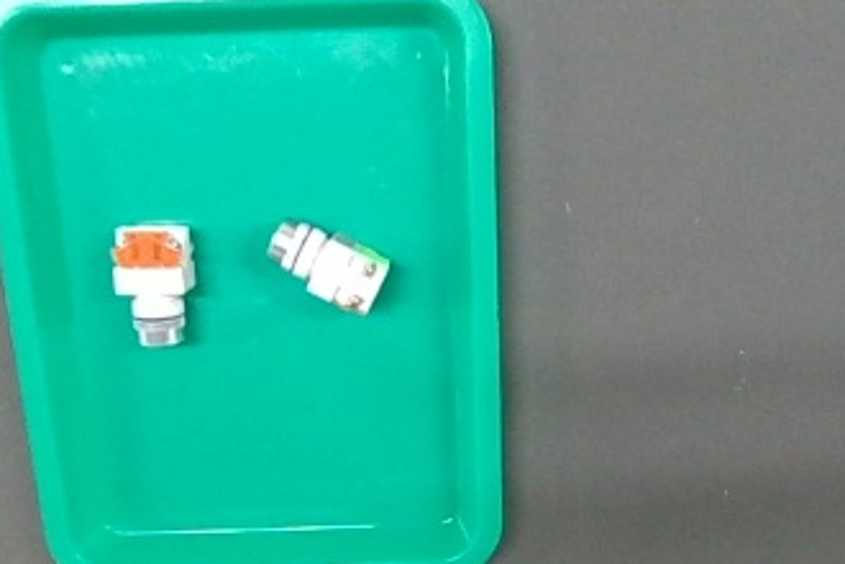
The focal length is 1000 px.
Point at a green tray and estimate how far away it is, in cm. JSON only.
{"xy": [275, 455], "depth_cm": 58.8}
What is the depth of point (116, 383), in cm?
57.5
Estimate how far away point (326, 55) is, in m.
0.53
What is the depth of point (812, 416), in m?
0.59
